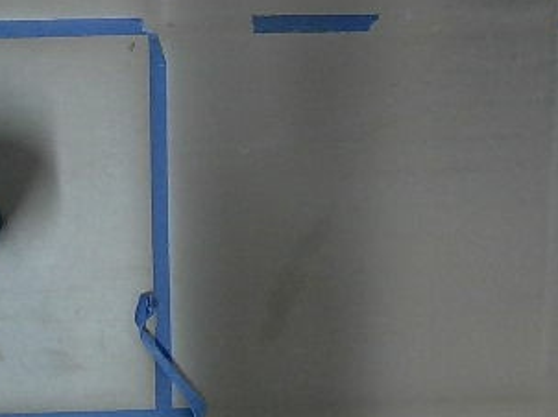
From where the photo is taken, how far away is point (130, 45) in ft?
1.598

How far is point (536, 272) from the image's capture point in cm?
54.5

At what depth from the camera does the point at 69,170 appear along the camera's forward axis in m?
0.497

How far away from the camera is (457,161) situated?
0.525 metres

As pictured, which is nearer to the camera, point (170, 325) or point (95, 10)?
point (95, 10)

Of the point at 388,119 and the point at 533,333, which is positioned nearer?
the point at 388,119

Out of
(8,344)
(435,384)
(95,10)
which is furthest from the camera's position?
(435,384)

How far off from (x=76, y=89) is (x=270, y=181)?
0.418 ft

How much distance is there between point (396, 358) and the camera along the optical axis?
1.786 feet

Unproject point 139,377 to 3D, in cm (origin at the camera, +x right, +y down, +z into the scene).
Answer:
(-8.6, 10.4, 52.7)

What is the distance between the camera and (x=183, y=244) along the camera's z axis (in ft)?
1.687

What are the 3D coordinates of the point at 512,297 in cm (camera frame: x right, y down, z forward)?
(14.3, 5.4, 54.6)

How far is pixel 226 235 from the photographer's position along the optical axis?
0.516 meters

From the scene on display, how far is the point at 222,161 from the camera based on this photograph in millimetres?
507

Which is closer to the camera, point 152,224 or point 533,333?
point 152,224

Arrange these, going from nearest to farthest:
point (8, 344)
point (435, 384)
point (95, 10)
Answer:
point (95, 10)
point (8, 344)
point (435, 384)

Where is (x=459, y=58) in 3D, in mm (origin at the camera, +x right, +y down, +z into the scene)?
(106, -89, 512)

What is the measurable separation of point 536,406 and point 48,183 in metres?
0.334

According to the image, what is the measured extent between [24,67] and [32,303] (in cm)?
14.2

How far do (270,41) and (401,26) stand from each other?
77 millimetres

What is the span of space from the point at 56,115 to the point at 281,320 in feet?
0.605

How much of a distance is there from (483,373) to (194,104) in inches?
9.68

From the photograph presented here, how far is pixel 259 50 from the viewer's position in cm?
49.7
